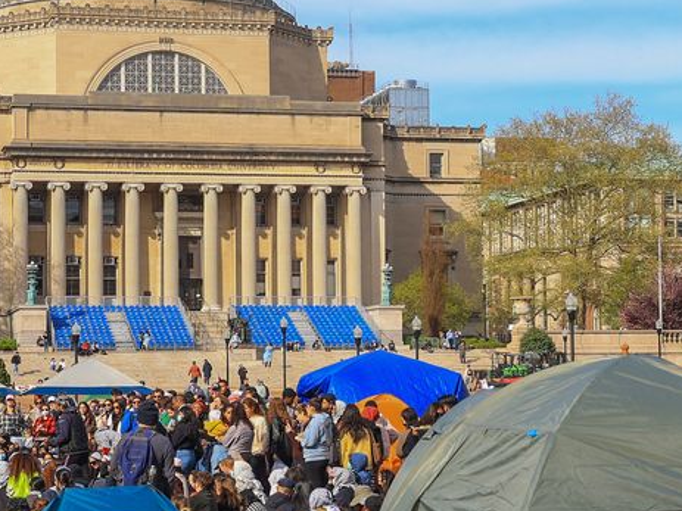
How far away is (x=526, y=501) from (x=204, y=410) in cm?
1878

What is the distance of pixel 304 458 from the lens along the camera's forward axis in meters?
22.8

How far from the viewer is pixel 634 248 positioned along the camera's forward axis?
74689 millimetres

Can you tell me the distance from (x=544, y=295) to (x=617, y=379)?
63.3m

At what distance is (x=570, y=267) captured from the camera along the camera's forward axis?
73.2 m

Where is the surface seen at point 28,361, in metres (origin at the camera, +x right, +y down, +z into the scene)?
(-12.54, 4.28, 66.96)

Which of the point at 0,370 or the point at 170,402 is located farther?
the point at 0,370

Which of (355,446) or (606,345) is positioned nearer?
(355,446)

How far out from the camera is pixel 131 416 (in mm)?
26345

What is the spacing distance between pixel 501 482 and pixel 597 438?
79cm

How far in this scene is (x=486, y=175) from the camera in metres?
78.7

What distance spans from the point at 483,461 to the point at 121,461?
987 cm

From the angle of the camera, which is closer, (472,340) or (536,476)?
(536,476)

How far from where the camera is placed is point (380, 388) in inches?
1109

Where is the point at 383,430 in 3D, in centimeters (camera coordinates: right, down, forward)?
(66, 271, 2545)

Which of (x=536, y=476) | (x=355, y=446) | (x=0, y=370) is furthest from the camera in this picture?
(x=0, y=370)

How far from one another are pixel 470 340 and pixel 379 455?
54.1 metres

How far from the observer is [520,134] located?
255ft

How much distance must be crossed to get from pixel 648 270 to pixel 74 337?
29.3 meters

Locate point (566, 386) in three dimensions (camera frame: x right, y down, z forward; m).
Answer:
(1.66, 0.96, 12.09)

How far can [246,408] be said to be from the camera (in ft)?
79.9

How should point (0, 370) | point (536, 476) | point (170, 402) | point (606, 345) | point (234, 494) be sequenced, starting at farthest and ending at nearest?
point (606, 345) → point (0, 370) → point (170, 402) → point (234, 494) → point (536, 476)

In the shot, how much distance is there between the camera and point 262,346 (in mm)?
71549
